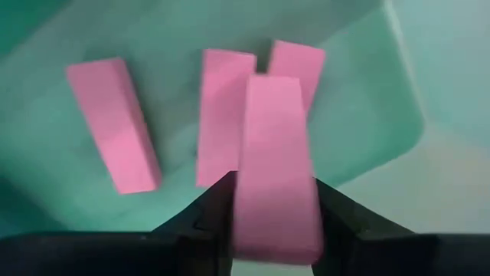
| the pink block near [99, 79] physical width | 26 millimeters. |
| the pink block near [99, 79] len | 72 millimeters. |
